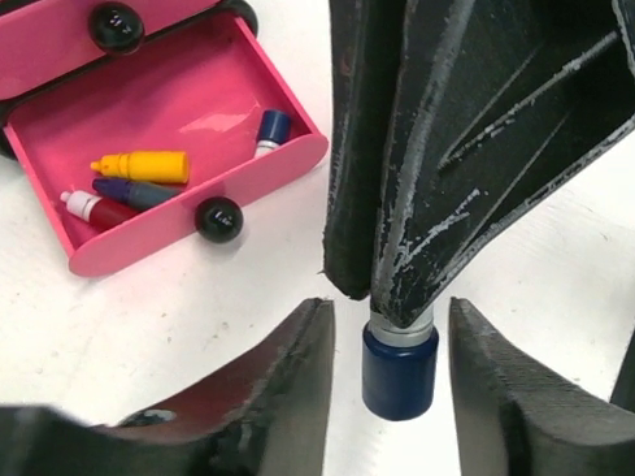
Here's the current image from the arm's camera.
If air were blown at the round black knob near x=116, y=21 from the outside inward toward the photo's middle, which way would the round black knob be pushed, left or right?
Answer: Right.
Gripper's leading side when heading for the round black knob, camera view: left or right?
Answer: Left.
